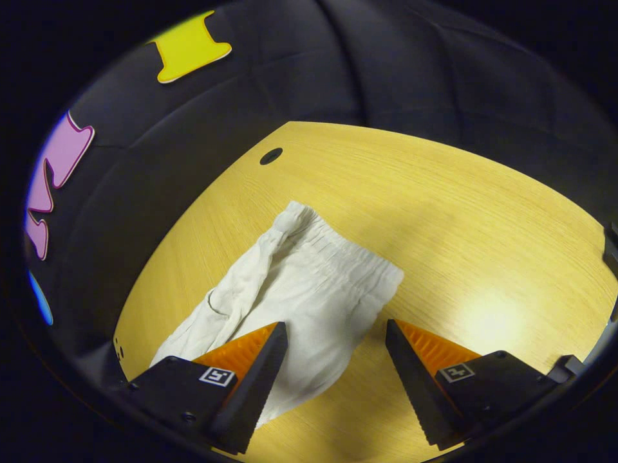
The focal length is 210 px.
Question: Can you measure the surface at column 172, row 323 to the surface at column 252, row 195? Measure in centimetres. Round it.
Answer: 28

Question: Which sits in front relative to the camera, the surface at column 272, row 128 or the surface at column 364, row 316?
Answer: surface at column 364, row 316

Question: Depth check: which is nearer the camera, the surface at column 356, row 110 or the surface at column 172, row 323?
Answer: surface at column 172, row 323

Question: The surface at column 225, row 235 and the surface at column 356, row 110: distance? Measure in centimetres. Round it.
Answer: 53

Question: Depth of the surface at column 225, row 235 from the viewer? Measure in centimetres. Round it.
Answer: 31

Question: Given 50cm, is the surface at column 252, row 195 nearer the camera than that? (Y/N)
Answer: Y

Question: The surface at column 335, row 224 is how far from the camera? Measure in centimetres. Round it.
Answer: 21

